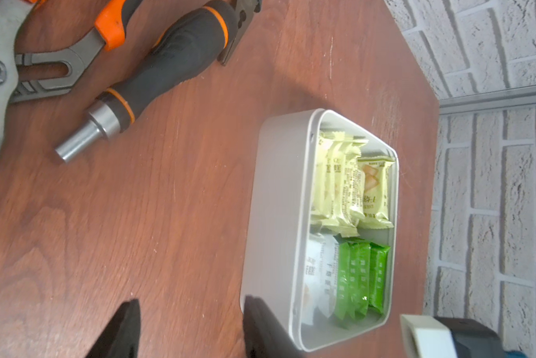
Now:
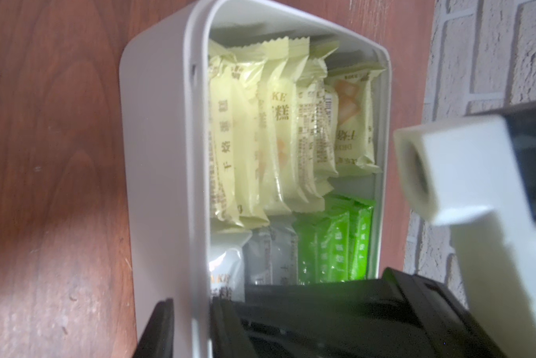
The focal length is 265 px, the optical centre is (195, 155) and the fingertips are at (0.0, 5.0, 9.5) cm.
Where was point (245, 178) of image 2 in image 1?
[319, 194]
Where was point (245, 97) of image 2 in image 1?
[322, 154]
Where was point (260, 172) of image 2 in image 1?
[325, 194]
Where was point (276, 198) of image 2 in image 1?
[331, 214]
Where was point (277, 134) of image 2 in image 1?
[334, 180]
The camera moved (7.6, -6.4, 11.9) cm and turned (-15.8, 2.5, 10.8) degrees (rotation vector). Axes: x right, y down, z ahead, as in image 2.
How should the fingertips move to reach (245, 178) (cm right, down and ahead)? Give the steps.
Match in image 1: (319, 194)
Lens distortion: small
Corrected for the turn = (319, 194) rotated by (15.8, -2.5, -10.8) degrees = (304, 98)
Disparity in y = 98 - 178 = -80 px
Pixels from centre = 98 - 155 = -57 px
Depth = (focal length * move down - pixels from centre * move ahead) / disparity = (265 * (-6.4) - (-57) * 11.9) / (-80) = (-1696 - (-678.3)) / (-80) = -1017.7 / (-80) = 12.7 cm
Right of the camera = (x - centre x) * depth / focal length = (245 - 195) * 12.7 / 265 = 2.4 cm
Down from the camera = (y - centre y) * depth / focal length = (178 - 155) * 12.7 / 265 = 1.1 cm
Offset = (right, down, depth) - fingertips = (2.4, 1.1, 12.7) - (0.0, 5.0, 9.5) = (2.4, -3.9, 3.2) cm
Between the fingers? no
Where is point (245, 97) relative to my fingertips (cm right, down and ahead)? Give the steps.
Match in image 1: (322, 154)
Lens distortion: small
Corrected for the turn = (322, 154) rotated by (15.8, -2.5, -10.8) degrees = (305, 56)
Disparity in x = 305 - 245 = 60 px
Pixels from centre = 305 - 195 = 110 px
Depth = (focal length * move right - pixels from centre * move ahead) / disparity = (265 * 7.6 - 110 * 11.9) / 60 = (2014 - 1309) / 60 = 705 / 60 = 11.8 cm
Right of the camera: about 2.2 cm
Down from the camera: about -2.4 cm
Offset = (right, down, depth) - fingertips = (2.2, -2.4, 11.8) - (0.0, 5.0, 9.5) = (2.2, -7.4, 2.3) cm
Between the fingers? no
